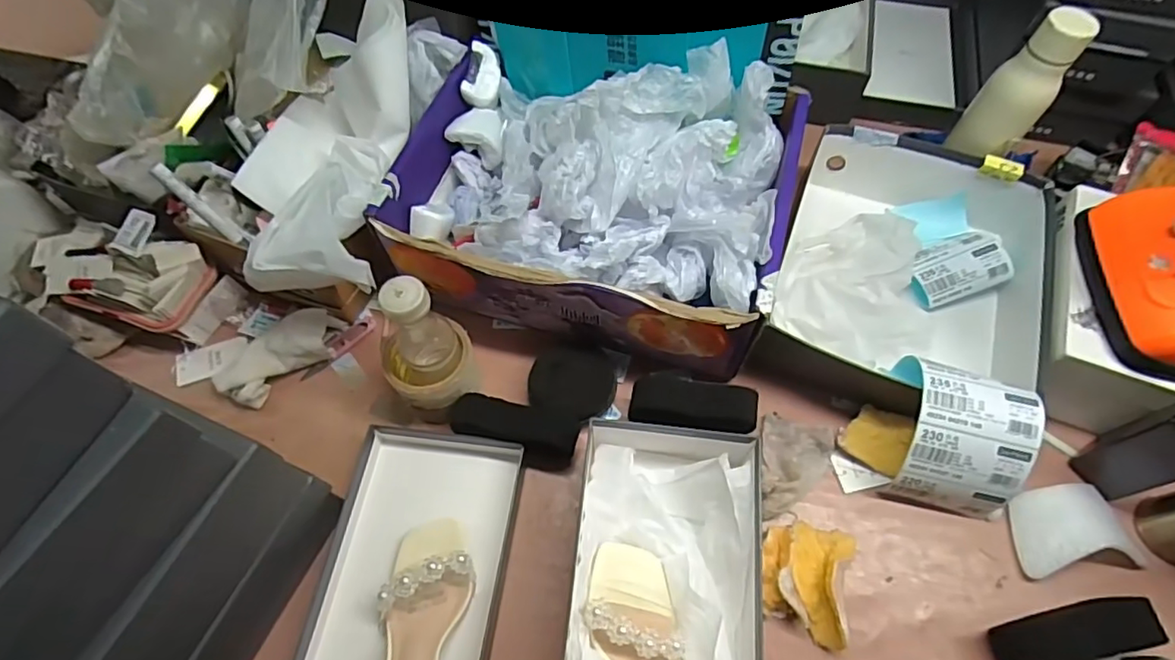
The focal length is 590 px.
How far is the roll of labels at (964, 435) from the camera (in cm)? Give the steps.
Edges: (891, 371), (1045, 415)
Actual span ≈ 15.4 cm
Apparent span = sqrt((1045 - 891)^2 + (415 - 371)^2) = 160 px
Depth = focal length * actual span / apparent span = 590 * 15.4 / 160 = 56.8 cm
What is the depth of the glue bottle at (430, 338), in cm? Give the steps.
Edges: (412, 276), (435, 410)
Actual span ≈ 13.1 cm
Apparent span = sqrt((435 - 412)^2 + (410 - 276)^2) = 136 px
Depth = focal length * actual span / apparent span = 590 * 13.1 / 136 = 56.8 cm
